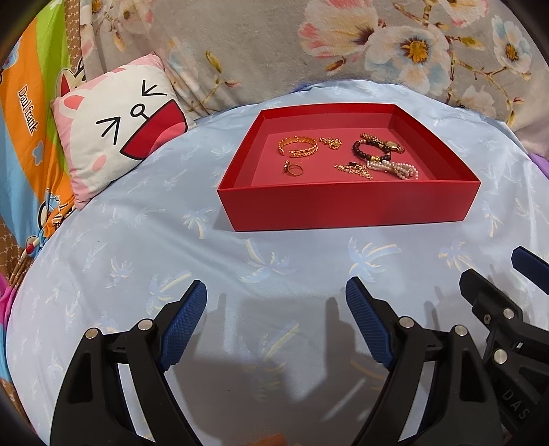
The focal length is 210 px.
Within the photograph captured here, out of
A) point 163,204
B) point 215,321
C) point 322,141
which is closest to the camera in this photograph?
point 215,321

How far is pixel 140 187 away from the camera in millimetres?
320

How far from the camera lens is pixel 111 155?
0.34 metres

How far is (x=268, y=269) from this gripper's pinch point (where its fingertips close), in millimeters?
32

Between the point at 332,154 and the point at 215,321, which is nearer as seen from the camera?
the point at 215,321

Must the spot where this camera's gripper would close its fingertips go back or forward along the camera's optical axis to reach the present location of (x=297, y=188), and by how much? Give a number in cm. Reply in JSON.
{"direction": "forward", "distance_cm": 2.6}

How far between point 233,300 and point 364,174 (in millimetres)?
198

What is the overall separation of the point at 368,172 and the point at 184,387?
275mm

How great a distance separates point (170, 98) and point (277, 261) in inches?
19.81

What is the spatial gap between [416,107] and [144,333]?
50.3cm

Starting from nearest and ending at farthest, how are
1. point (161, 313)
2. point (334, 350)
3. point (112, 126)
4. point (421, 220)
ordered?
1. point (161, 313)
2. point (334, 350)
3. point (421, 220)
4. point (112, 126)

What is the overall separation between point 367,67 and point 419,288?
47.1cm

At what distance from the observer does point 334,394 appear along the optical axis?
8.8 centimetres

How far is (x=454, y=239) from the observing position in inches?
5.68

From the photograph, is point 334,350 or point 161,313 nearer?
point 161,313

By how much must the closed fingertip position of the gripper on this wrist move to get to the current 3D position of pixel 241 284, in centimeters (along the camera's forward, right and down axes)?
(2.5, -2.5, 1.2)

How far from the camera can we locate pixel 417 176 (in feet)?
0.64

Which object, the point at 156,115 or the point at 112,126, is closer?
the point at 112,126

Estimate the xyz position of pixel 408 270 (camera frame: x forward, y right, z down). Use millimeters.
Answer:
(137, 103, 37)

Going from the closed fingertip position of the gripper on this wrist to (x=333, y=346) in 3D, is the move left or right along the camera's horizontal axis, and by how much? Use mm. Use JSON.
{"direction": "right", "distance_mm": 37}

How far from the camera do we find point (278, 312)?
0.442ft

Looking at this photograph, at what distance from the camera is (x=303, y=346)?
11.5 cm

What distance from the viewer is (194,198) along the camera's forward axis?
0.842 ft

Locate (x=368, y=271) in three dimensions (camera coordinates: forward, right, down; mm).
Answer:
(145, 70, 37)

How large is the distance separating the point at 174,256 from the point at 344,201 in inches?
6.40

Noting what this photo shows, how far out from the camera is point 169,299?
0.15 metres

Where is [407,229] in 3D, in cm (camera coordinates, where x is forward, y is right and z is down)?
(16.5, 12.1, 0.6)
